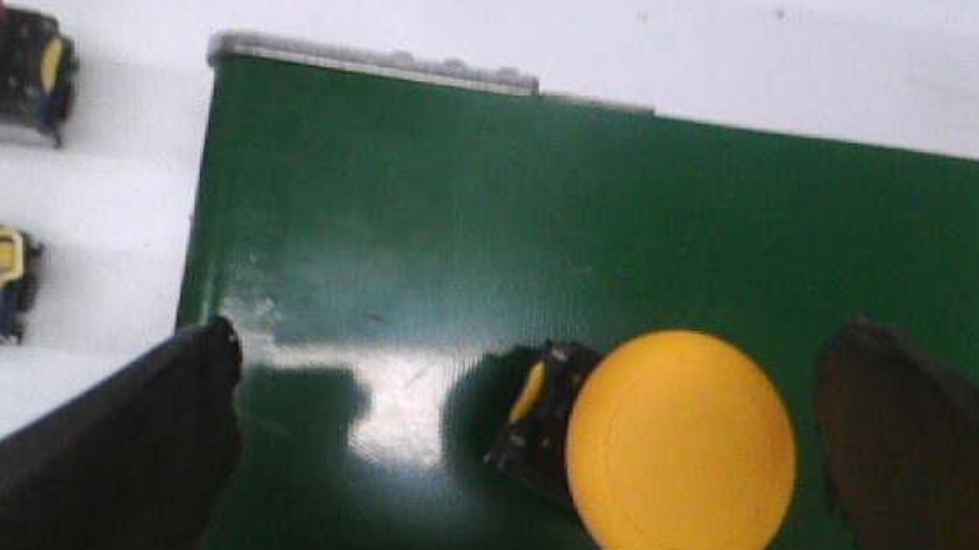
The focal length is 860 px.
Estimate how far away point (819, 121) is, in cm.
32.3
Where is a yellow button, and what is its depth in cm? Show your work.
Location: (679, 430)
Edge pixels: (566, 458), (794, 458)
Span in pixels = 794 - 566 = 228 px
Actual span: about 3.8 cm
Distance = focal length * actual span / span in pixels = 860 * 3.8 / 228 = 14.3 cm
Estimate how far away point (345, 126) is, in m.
0.210
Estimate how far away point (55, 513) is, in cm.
7.1
